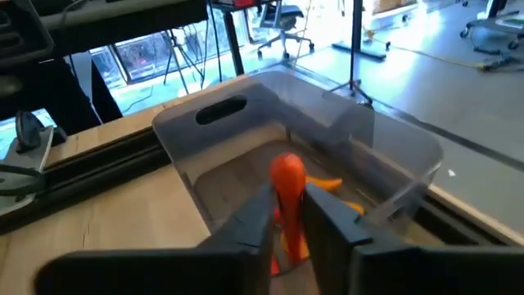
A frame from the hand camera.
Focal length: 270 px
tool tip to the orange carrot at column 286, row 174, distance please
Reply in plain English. From the end effector fingertips to the orange carrot at column 286, row 174 it is 1.2 centimetres.
